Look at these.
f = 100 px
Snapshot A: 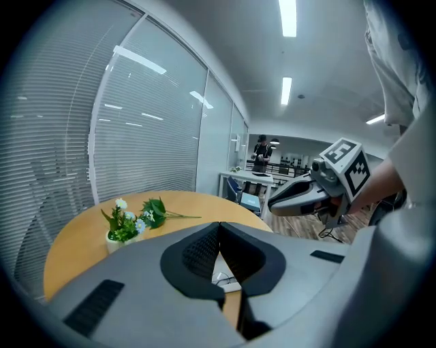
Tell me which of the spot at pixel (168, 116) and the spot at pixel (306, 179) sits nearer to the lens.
the spot at pixel (306, 179)

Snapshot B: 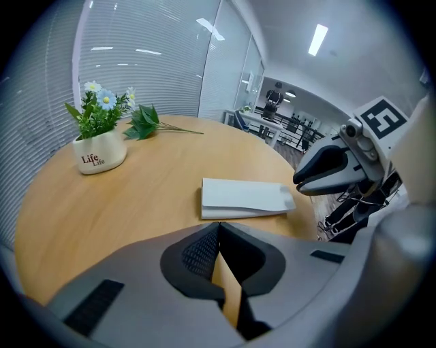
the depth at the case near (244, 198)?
16 cm

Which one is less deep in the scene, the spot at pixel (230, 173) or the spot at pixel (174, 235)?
the spot at pixel (174, 235)

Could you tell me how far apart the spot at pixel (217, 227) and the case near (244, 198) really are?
8 cm

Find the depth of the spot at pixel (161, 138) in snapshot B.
32 cm

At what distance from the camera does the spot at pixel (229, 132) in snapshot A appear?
225 cm

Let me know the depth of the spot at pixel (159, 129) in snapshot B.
38 cm

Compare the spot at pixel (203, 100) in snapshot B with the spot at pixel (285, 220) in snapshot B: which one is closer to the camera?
the spot at pixel (285, 220) in snapshot B

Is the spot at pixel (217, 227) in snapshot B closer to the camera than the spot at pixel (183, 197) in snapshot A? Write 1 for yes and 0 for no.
1

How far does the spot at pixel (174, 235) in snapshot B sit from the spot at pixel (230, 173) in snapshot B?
19 cm

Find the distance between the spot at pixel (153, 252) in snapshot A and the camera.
5 cm

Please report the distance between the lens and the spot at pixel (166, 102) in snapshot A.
82 cm

